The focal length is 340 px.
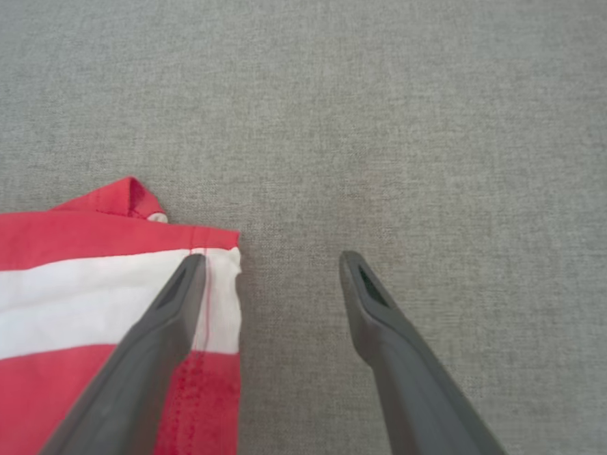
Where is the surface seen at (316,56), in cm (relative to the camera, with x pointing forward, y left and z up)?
(16.9, -0.6, 8.3)

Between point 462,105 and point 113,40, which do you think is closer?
point 462,105

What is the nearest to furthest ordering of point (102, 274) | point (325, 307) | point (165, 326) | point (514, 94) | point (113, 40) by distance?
point (165, 326) → point (102, 274) → point (325, 307) → point (514, 94) → point (113, 40)

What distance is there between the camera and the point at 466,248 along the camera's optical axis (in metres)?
0.136

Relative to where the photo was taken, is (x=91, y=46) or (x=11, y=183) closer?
(x=11, y=183)

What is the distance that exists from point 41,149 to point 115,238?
0.311ft

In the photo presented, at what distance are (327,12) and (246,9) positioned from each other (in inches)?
1.73

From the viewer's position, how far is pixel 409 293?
13.3 centimetres

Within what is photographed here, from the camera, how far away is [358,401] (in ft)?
0.409

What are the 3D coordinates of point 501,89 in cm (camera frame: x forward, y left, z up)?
(15.5, -8.7, 6.1)

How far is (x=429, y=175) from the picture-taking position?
5.74 inches

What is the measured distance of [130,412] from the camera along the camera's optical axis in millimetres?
57

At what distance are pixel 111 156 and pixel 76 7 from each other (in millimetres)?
119

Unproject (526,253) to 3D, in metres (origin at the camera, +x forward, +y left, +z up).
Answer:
(0.134, -0.087, -0.010)

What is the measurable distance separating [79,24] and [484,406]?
0.937 ft

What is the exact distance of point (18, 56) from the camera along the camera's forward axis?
194 millimetres

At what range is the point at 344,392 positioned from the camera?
12.6 centimetres

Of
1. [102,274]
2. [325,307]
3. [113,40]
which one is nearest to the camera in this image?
[102,274]

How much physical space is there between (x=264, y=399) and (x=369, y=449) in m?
0.044

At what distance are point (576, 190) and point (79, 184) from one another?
222 mm

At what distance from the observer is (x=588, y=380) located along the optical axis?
12.1 cm

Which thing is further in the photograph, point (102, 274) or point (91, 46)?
point (91, 46)

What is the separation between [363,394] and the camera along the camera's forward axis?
0.125 m
